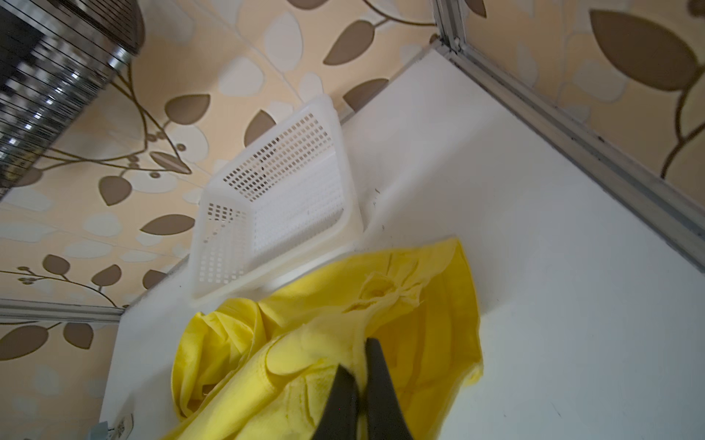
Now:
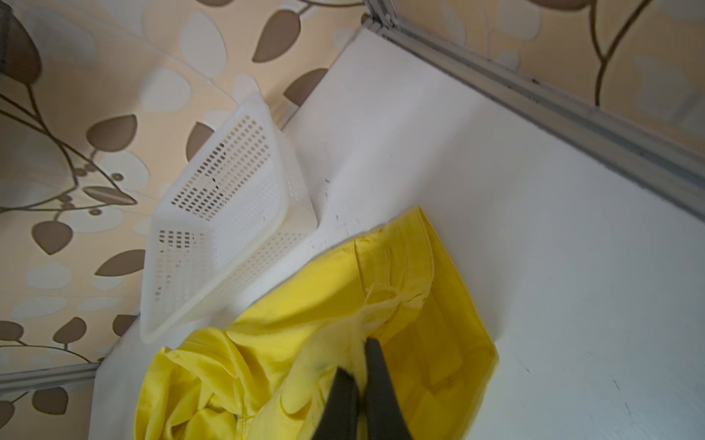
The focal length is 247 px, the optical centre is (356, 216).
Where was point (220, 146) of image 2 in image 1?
[280, 137]
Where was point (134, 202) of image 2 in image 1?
[189, 172]
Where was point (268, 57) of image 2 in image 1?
[337, 61]
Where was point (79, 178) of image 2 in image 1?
[149, 143]
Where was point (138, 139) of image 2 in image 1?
[207, 117]
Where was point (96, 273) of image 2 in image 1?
[141, 229]
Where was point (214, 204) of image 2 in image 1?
[260, 187]
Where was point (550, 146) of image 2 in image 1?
[612, 210]
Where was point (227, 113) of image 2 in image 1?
[289, 106]
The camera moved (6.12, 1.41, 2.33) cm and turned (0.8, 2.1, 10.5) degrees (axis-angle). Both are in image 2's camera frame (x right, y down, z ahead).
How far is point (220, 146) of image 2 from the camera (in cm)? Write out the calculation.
In image 1: (280, 137)
Lens distortion: small
With the camera's turn undone = (280, 137) rotated by (-0.8, -2.1, -10.5) degrees = (257, 156)
Parallax in x = 257 - 220 = 37 px
Pixels from centre = 257 - 356 = -99 px
Depth = (focal length * move right - pixels from centre * move ahead) / parallax = (247 * 6.12 - (-99) * 2.33) / 37 = (1511.64 - (-230.67)) / 37 = 1742.31 / 37 = 47.1 cm
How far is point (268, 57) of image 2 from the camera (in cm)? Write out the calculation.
In image 1: (337, 61)
Lens distortion: small, but non-square pixels can throw off triangulation
Estimated depth: about 46.4 cm
